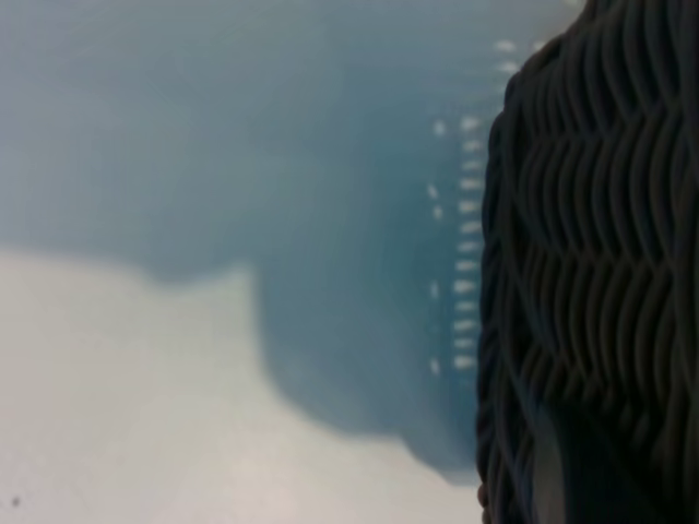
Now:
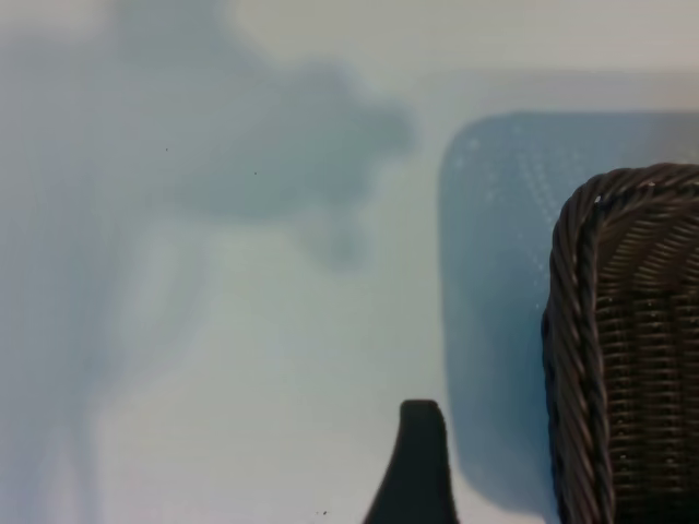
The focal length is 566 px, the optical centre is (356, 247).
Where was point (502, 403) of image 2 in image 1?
[420, 275]
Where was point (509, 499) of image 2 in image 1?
[415, 449]
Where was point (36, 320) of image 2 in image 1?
out of view
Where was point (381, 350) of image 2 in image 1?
[162, 156]
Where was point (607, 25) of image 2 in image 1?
out of view
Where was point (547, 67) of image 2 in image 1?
out of view
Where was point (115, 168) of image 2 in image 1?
out of view
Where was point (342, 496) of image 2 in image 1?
[60, 477]
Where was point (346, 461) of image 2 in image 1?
[71, 403]
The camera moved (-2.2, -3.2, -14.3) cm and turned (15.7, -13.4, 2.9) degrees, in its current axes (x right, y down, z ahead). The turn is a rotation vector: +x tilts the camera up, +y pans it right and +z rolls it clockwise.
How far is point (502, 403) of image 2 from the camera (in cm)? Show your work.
Match in image 1: (420, 275)
Lens distortion: small
With the camera's turn undone = (420, 275) rotated by (-15.7, 13.4, -2.9) degrees = (575, 437)
Parallax in x = 575 − 502 = 73 px
Pixels from centre = 575 − 356 = 219 px
Depth = (focal length × move right − pixels from centre × move ahead) ÷ parallax = (566 × (-2.2) − 219 × (-14.3)) ÷ 73 = (-1245.2 − (-3131.7)) ÷ 73 = 1886.5 ÷ 73 = 25.8 cm
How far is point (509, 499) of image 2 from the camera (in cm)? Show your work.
Match in image 1: (415, 449)
Lens distortion: small
With the camera's turn undone = (415, 449) rotated by (-15.7, 13.4, -2.9) degrees = (594, 662)
Parallax in y = 662 − 499 = 163 px
Pixels from centre = 662 − 247 = 415 px
Depth = (focal length × move down − pixels from centre × move ahead) ÷ parallax = (566 × (-3.2) − 415 × (-14.3)) ÷ 163 = (-1811.2 − (-5934.5)) ÷ 163 = 4123.3 ÷ 163 = 25.3 cm
